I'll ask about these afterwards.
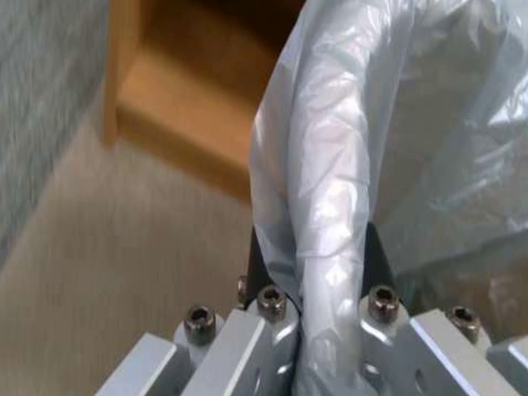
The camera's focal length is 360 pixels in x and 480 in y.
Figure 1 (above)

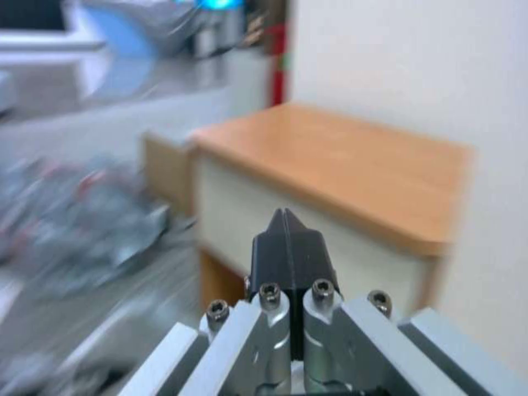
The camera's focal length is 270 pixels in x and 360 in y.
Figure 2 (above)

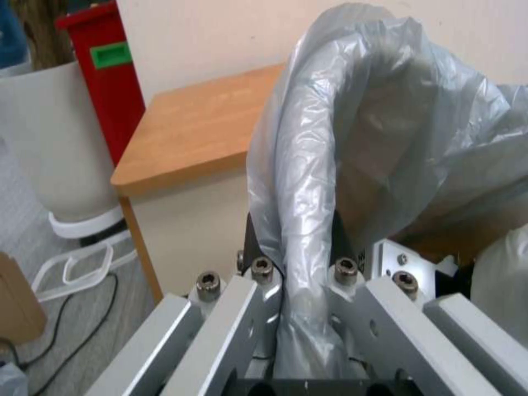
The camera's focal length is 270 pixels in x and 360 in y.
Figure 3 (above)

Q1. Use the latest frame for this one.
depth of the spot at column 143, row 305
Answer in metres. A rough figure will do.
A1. In camera coordinates, the spot at column 143, row 305 has a depth of 0.78 m.

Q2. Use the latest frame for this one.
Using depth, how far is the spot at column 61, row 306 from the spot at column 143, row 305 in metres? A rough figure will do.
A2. The distance of the spot at column 61, row 306 from the spot at column 143, row 305 is about 0.28 m.

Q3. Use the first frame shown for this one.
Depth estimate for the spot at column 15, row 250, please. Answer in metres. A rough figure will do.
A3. Along the camera's viewing axis, the spot at column 15, row 250 is 0.36 m out.

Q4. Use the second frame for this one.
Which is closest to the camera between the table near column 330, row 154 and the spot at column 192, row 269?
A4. Between the table near column 330, row 154 and the spot at column 192, row 269, the lens is nearest to the table near column 330, row 154.

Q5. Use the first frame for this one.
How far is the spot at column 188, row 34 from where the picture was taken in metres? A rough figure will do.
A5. The depth of the spot at column 188, row 34 is 0.49 m.

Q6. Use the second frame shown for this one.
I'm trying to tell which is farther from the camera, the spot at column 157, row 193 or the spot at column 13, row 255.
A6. Comparing the spot at column 157, row 193 with the spot at column 13, row 255, the object at greater depth is the spot at column 157, row 193.

